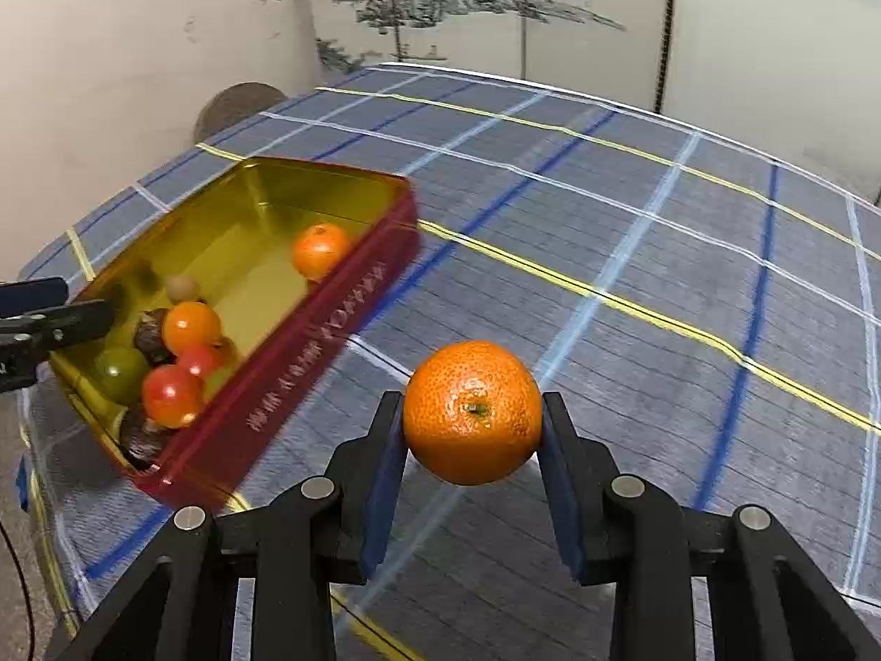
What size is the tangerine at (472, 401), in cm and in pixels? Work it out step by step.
Physical span ≈ 3.8 cm
Opposite edges: (472, 341), (472, 485)
Apparent span = 485 - 341 = 144 px
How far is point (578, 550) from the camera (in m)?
0.066
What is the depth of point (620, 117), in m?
0.477
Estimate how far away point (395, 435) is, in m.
0.101
